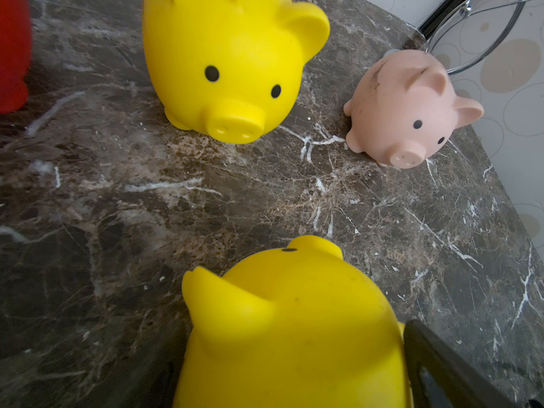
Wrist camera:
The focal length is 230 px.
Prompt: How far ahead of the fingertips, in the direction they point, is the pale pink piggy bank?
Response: 163 mm or so.

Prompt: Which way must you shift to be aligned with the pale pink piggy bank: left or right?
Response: That's right.

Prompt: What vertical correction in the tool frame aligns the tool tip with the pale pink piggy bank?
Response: Just 66 mm up.

